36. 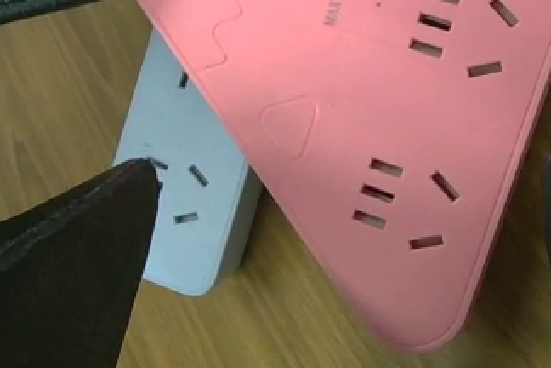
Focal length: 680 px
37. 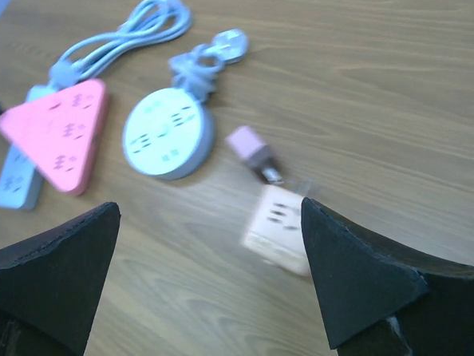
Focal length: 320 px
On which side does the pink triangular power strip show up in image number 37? left
